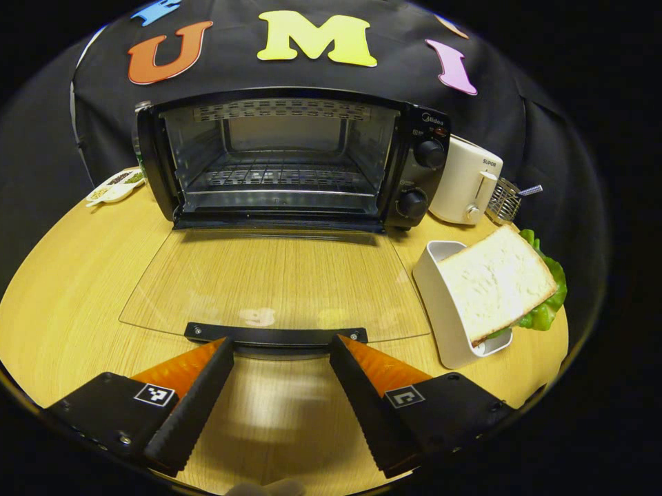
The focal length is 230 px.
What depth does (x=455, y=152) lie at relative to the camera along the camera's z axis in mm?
248

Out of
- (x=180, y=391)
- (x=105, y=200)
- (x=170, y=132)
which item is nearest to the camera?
(x=180, y=391)

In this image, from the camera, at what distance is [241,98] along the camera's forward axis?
139mm

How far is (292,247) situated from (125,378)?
0.703 feet

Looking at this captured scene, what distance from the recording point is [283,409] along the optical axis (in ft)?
0.388

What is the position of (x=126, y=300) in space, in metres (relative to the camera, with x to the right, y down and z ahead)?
(-0.212, 0.064, 0.151)

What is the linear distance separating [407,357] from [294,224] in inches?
7.68

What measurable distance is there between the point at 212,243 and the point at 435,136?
0.938ft

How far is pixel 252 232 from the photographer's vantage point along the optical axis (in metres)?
0.255

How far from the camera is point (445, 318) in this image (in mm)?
164

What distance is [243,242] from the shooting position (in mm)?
242

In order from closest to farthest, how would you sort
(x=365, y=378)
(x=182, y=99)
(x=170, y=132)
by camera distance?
(x=365, y=378), (x=182, y=99), (x=170, y=132)

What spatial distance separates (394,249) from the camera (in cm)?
26.5

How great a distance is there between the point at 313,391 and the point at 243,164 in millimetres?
355

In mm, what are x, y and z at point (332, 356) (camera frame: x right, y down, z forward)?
(5, 88, 142)

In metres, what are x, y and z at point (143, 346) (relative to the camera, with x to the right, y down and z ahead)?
(-0.161, 0.103, 0.123)

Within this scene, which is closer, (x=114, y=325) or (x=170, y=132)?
(x=114, y=325)

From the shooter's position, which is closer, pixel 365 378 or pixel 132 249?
pixel 365 378

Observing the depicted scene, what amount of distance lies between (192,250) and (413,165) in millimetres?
269

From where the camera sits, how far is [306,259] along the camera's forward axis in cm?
23.4

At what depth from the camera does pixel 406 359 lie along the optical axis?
16.3 cm

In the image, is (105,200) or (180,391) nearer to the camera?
(180,391)

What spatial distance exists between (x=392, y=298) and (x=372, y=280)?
3.0 cm
